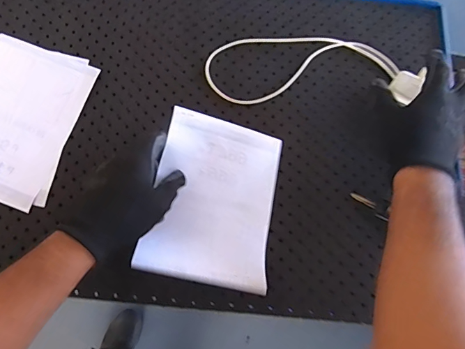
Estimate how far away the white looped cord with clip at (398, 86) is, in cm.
54.8
